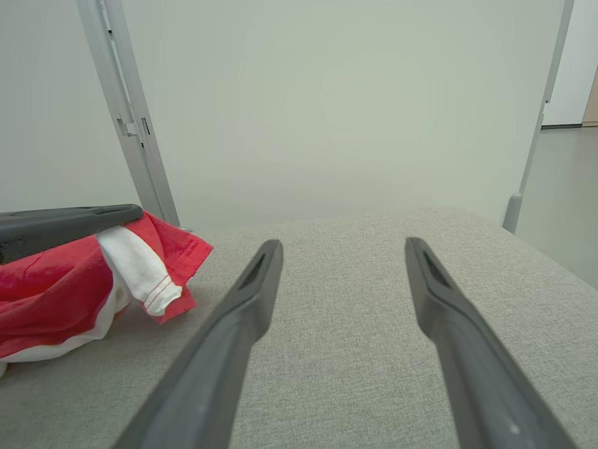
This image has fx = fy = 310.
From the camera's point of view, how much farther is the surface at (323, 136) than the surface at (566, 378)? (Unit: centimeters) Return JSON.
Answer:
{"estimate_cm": 51.5}
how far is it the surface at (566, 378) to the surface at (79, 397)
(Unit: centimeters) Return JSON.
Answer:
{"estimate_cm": 37.4}
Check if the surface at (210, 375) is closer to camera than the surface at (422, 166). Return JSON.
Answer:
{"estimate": true}
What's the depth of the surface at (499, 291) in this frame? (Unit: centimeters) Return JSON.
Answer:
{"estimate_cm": 30.7}
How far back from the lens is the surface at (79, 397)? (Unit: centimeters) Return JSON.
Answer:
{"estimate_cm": 24.1}
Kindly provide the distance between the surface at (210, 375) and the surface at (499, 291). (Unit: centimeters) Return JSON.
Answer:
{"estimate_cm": 33.7}
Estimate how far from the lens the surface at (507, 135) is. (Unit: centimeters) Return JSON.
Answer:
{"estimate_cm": 76.1}
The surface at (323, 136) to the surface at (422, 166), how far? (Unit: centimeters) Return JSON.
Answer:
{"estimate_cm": 27.5}
